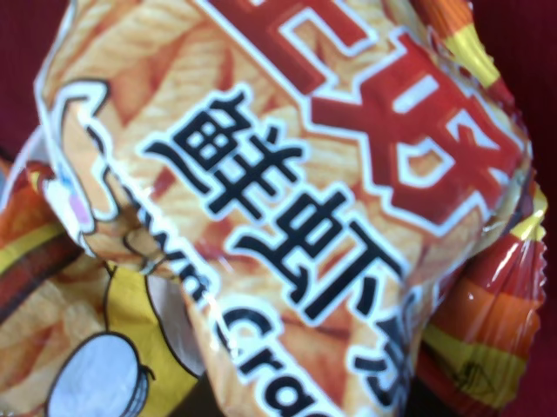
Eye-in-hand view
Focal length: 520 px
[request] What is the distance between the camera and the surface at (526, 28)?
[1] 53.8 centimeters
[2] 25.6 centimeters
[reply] [2] 25.6 centimeters
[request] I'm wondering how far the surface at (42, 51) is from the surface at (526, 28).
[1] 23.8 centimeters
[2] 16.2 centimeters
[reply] [1] 23.8 centimeters
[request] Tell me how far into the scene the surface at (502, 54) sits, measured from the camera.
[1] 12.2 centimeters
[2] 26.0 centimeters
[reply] [2] 26.0 centimeters
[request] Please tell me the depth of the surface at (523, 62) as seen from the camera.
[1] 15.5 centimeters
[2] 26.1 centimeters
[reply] [2] 26.1 centimeters
